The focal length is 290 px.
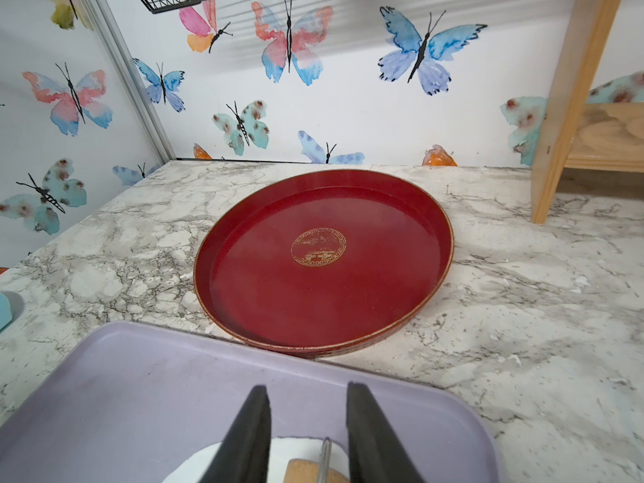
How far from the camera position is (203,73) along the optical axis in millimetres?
578

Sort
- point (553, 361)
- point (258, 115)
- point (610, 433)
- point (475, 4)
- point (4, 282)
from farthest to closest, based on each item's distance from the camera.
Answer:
1. point (258, 115)
2. point (4, 282)
3. point (475, 4)
4. point (553, 361)
5. point (610, 433)

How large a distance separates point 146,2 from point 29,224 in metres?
0.443

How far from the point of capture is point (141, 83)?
64.6cm

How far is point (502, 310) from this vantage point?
270mm

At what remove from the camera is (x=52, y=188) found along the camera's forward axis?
0.536m

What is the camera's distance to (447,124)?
465mm

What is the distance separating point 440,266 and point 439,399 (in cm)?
12.8

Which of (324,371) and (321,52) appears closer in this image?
(324,371)

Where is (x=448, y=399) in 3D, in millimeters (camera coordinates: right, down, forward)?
(90, 106, 213)

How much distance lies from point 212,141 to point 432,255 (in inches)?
22.33

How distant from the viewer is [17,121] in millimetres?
480

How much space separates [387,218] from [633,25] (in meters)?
0.328

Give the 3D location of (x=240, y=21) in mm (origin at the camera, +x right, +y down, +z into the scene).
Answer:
(-146, -362, 496)

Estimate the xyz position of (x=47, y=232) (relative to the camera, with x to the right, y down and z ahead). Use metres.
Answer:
(-0.552, -0.016, 0.536)

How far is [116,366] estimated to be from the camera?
0.272 m

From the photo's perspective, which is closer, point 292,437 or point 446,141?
point 292,437

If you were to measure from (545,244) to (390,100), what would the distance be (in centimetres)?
29.6

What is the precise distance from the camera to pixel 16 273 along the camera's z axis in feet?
1.388

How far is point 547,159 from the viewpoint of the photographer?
325 mm

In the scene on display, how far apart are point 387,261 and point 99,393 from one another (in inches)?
12.22

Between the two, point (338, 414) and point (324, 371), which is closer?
point (338, 414)

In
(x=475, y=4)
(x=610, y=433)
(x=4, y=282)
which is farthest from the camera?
(x=4, y=282)
